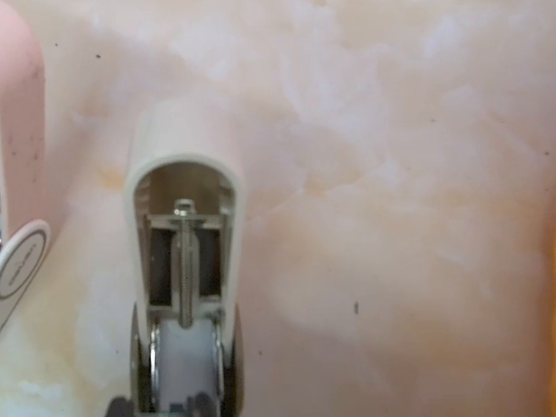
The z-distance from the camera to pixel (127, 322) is 132 mm.
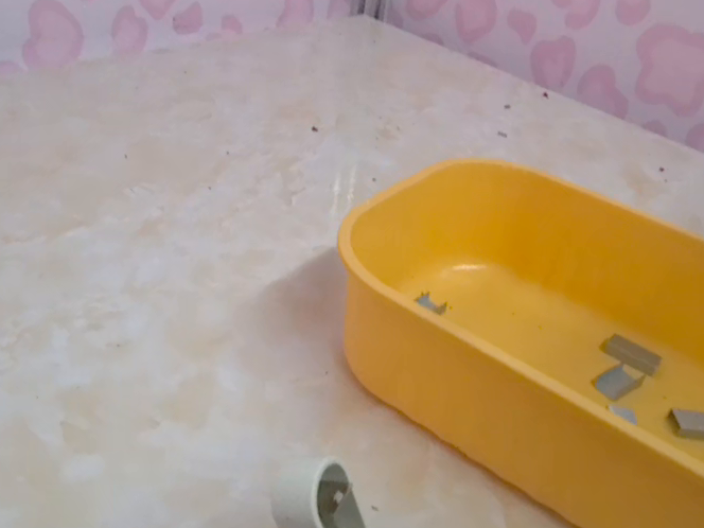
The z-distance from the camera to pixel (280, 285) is 399 mm.
